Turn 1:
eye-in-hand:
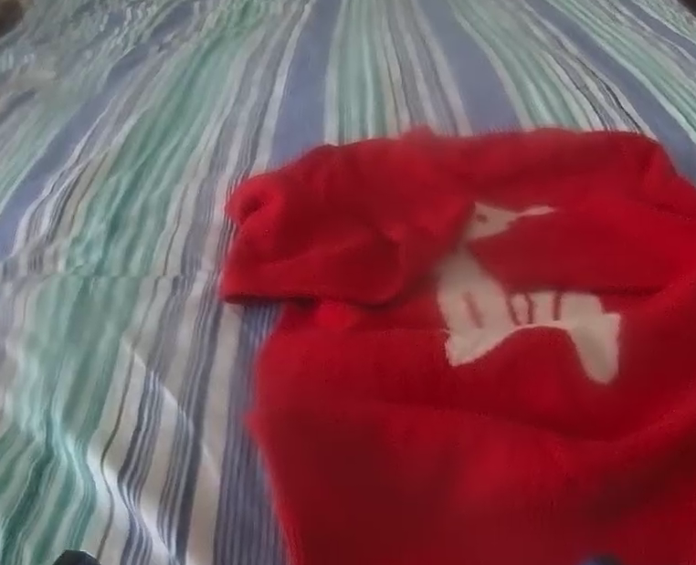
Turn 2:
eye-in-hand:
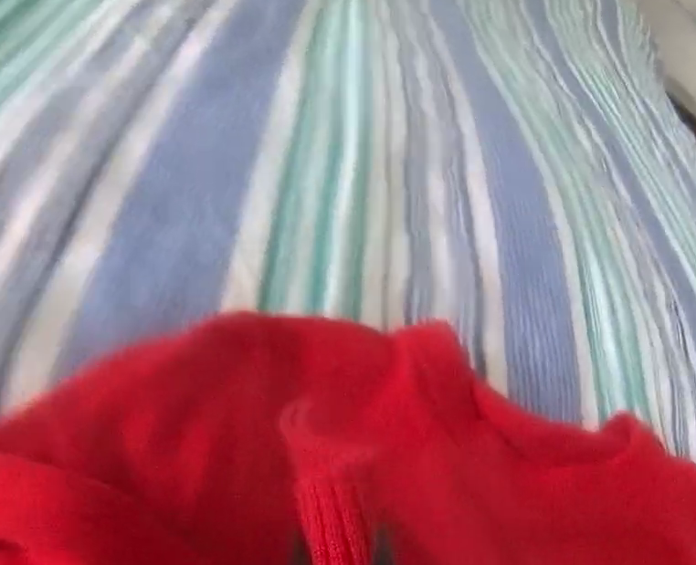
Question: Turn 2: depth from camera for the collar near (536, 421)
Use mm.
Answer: 234

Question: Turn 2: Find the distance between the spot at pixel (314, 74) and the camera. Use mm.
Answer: 366

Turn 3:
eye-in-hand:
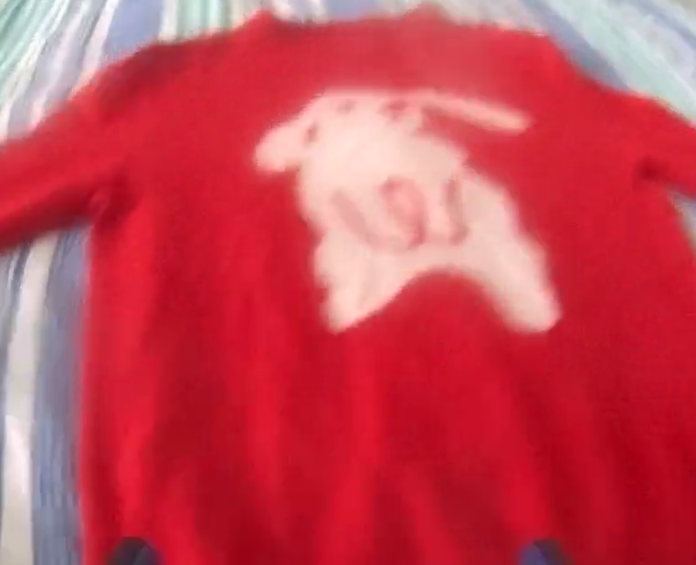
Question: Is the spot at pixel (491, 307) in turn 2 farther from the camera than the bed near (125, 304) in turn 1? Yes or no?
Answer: No

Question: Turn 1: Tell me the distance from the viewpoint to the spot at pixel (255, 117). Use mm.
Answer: 604

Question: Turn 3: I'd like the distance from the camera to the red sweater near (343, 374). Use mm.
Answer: 228

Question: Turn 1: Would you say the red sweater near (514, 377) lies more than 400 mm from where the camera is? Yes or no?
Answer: No

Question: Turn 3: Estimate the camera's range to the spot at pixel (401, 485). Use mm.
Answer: 197

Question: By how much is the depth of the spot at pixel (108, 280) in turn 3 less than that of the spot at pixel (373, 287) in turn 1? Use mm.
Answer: 121

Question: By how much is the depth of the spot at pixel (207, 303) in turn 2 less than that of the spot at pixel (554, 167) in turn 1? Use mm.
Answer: 247

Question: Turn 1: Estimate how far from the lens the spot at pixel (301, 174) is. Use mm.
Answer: 480

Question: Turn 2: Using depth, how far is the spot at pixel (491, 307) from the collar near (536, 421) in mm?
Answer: 78

